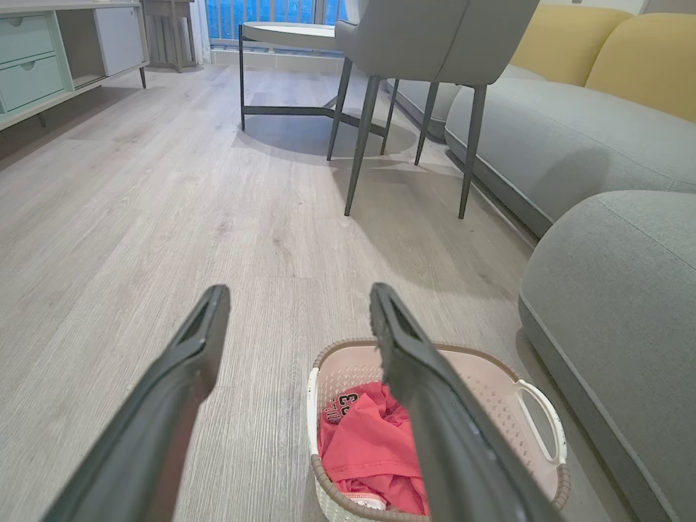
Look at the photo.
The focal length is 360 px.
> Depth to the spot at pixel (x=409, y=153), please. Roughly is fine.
5 ft
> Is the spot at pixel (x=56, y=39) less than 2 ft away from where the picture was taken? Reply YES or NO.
NO
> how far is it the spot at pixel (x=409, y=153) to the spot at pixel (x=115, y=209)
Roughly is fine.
4 ft
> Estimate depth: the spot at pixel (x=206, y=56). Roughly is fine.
10 ft
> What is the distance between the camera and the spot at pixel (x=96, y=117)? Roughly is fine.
5 ft
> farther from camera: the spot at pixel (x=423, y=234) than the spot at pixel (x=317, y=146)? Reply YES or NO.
NO
